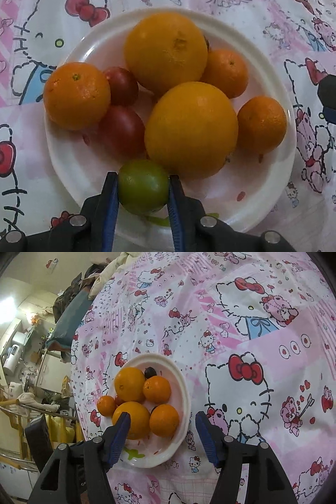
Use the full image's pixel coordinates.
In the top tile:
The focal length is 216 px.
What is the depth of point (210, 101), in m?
0.117
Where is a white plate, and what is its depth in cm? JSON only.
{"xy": [277, 182], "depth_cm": 13.8}
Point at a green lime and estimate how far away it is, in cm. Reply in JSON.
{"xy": [143, 187], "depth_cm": 10.7}
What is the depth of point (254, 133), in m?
0.140
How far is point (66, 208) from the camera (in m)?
0.133
